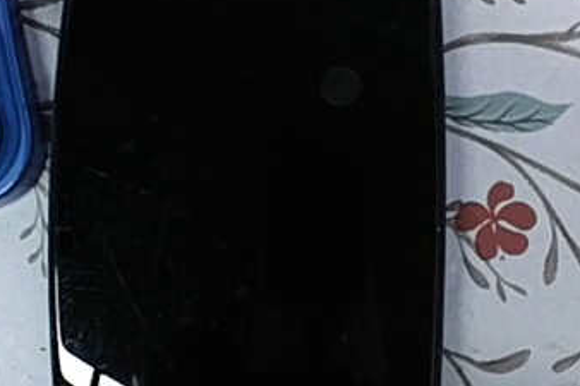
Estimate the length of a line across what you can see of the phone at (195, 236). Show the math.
Real size ≈ 7.2 cm
Endpoints: (52, 236), (441, 236)
Size in pixels = 441 - 52 = 389 px
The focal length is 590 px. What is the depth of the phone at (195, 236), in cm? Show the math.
Distance from the camera = focal length × real size / size in pixels = 590 × 7.2 / 389 = 10.9 cm
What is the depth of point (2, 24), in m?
0.10
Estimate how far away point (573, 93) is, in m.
0.11
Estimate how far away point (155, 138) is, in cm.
10.4
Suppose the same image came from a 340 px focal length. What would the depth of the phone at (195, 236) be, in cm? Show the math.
Distance from the camera = focal length × real size / size in pixels = 340 × 7.2 / 389 = 6.3 cm
